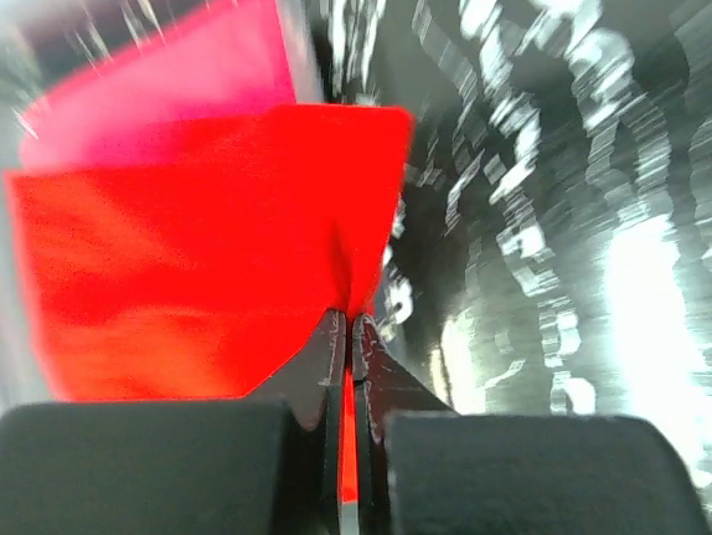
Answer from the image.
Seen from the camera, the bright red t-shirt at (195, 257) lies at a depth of 21.3 cm.
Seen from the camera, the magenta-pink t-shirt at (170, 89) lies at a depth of 29.4 cm.
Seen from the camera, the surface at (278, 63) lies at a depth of 27.2 cm.
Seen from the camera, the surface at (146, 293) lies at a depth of 21.9 cm.
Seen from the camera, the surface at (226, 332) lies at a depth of 20.4 cm.
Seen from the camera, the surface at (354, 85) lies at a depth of 30.9 cm.
